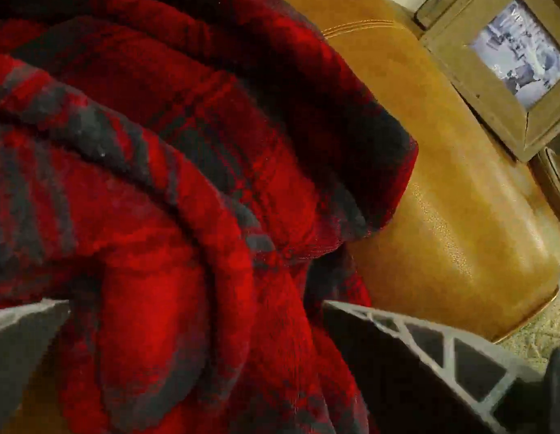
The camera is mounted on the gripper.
distance camera to the surface at (334, 153):
28 centimetres.
distance between the surface at (509, 201) and the surface at (546, 267):
7 centimetres.
the surface at (411, 100) observed depth:
42 centimetres.
relative depth the surface at (499, 57) wrt the surface at (546, 267):
27 centimetres.
